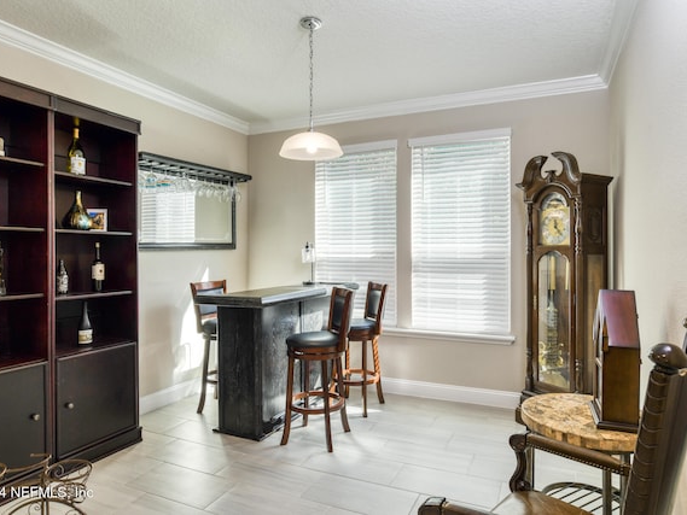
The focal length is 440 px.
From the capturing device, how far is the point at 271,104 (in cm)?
427

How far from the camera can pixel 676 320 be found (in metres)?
1.58

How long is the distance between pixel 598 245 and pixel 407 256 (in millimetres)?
1626

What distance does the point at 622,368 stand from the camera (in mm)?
1605

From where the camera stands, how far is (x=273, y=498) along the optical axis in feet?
7.96

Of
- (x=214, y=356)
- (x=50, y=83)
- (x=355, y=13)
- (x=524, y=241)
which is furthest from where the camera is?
(x=214, y=356)

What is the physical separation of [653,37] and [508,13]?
91 centimetres

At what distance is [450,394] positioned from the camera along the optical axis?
4019 mm

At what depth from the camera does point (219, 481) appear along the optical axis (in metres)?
2.61

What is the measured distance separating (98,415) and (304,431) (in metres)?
1.42

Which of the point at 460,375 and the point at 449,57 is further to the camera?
the point at 460,375

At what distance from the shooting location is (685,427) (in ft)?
3.34

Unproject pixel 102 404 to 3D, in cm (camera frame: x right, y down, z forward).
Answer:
(-163, 100, 296)

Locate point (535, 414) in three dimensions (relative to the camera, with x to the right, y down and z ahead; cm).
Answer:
(79, 64, 178)

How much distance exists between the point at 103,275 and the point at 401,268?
2535 millimetres

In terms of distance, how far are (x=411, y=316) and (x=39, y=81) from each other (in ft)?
11.5

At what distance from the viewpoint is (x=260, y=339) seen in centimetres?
309

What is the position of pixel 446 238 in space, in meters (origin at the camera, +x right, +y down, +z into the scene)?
(0.96, -0.18, 4.05)

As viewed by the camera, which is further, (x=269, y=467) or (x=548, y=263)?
(x=548, y=263)

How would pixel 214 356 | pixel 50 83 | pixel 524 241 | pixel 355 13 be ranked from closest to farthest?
1. pixel 355 13
2. pixel 50 83
3. pixel 524 241
4. pixel 214 356

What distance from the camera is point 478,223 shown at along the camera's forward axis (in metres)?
3.92

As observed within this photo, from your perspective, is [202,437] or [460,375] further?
[460,375]

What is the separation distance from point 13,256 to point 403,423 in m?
2.98
